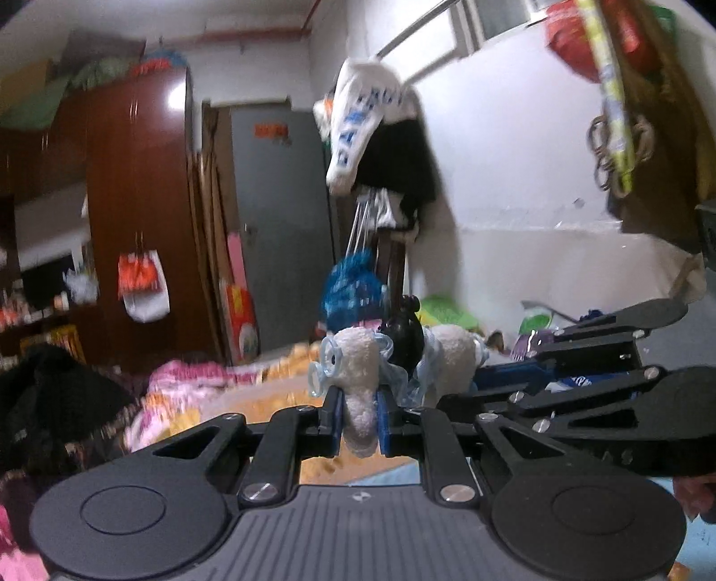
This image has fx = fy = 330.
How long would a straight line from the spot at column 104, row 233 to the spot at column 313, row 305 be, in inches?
69.3 inches.
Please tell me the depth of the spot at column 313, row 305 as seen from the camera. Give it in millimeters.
2761 millimeters.
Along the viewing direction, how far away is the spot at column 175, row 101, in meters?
1.679 meters.
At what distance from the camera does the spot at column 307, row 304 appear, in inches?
107.7 inches.
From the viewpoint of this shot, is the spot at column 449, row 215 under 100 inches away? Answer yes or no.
Yes.
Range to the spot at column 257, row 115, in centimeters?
219.7 centimeters.
